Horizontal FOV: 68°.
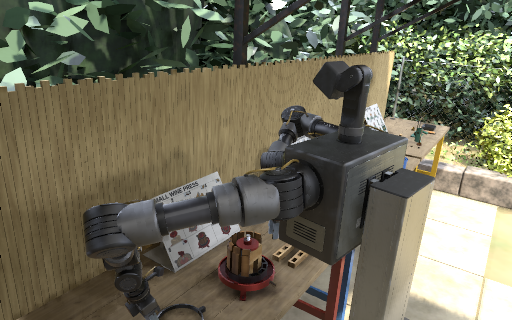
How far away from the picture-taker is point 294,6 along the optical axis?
5.933ft

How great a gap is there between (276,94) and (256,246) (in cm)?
120.6

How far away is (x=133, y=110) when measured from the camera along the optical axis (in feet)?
4.90

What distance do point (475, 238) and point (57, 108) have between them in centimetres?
351.8

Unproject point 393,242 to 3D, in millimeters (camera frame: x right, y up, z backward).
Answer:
(325, -195, -904)

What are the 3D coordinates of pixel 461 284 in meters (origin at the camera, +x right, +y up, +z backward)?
(1.497, -0.907, -2.786)

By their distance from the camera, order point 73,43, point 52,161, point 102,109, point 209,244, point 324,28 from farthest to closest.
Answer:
point 324,28 > point 73,43 > point 209,244 > point 102,109 > point 52,161

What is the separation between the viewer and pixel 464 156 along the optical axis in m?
4.73

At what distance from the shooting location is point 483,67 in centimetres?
488.0

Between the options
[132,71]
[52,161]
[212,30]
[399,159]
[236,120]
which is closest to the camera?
[399,159]

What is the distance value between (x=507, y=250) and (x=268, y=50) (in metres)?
2.86

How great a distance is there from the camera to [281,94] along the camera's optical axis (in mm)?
2413

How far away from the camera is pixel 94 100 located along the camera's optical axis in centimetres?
134.5

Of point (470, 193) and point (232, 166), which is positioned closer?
point (232, 166)

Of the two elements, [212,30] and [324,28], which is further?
[324,28]

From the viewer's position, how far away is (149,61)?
8.908 feet

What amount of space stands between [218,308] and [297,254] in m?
0.44

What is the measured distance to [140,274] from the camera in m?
1.03

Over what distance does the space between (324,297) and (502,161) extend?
338.0cm

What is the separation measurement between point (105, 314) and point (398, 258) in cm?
95.0

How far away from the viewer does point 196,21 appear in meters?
3.01

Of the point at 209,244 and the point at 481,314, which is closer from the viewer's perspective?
the point at 209,244

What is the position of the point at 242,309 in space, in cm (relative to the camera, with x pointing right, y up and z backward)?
(-4.7, -51.7, -132.1)
